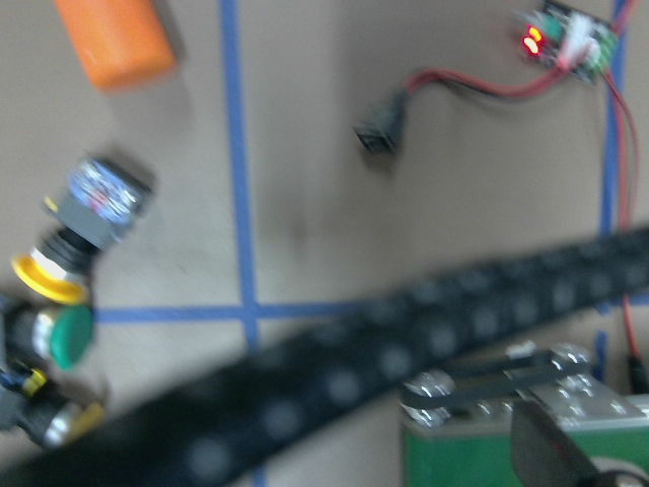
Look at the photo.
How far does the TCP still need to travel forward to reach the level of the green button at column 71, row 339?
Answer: 12.5 cm
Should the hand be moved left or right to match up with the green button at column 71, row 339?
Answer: left
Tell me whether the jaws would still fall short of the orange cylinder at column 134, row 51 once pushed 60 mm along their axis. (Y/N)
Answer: Y
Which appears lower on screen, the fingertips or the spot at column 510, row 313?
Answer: the fingertips
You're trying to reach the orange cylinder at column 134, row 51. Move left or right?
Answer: left
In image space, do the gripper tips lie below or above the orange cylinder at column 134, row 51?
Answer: below
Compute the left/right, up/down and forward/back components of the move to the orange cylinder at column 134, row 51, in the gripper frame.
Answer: left 12.3 cm, then up 15.5 cm, then forward 12.3 cm
